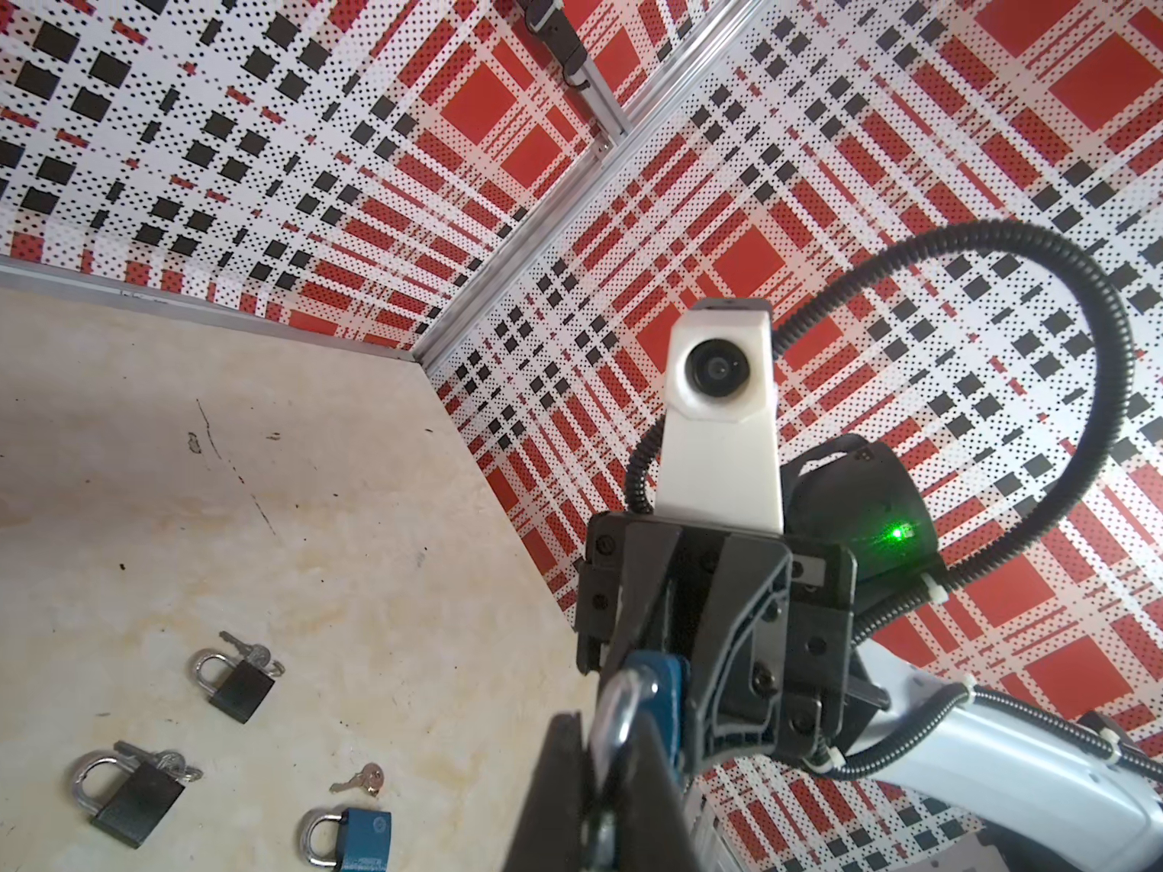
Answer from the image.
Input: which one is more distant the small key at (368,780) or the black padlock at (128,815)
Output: The small key
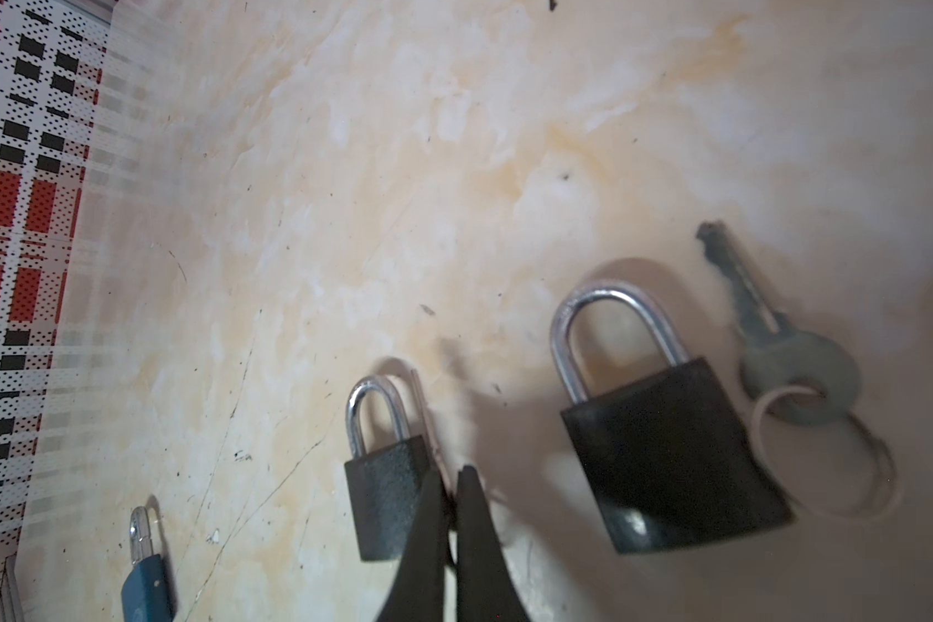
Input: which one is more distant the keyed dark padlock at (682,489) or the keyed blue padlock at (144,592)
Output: The keyed blue padlock
